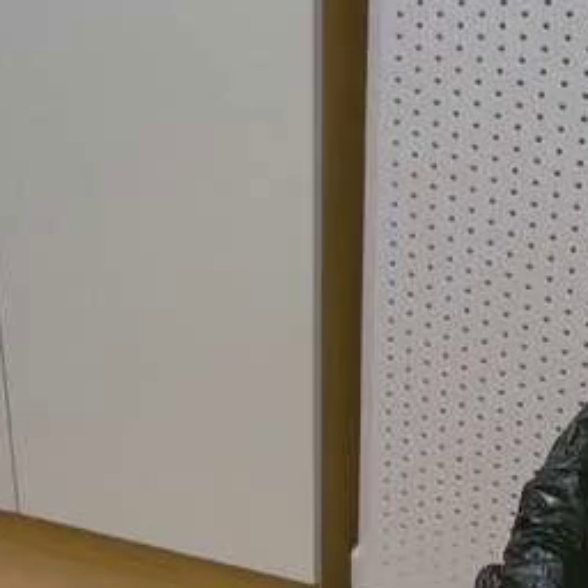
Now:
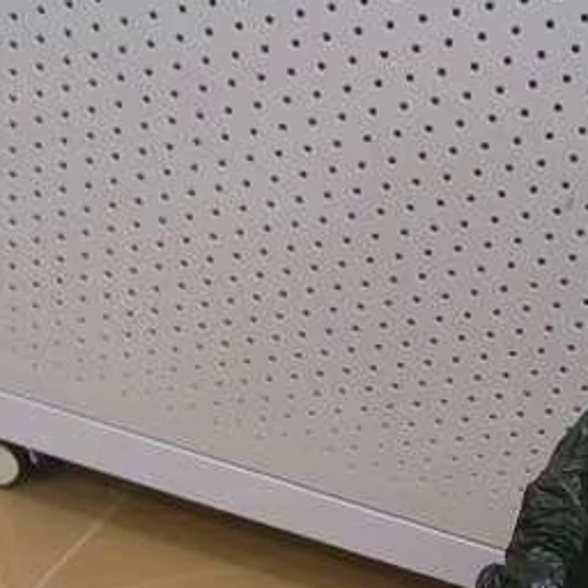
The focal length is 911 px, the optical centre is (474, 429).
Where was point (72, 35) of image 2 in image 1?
[467, 329]
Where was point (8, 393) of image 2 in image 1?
out of view
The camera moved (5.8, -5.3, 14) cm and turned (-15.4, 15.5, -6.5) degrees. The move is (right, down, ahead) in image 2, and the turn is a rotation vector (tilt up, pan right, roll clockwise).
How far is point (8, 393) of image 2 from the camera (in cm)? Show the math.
Same point in image 1: out of view, so can't triangulate
Estimated depth ≈ 67.0 cm
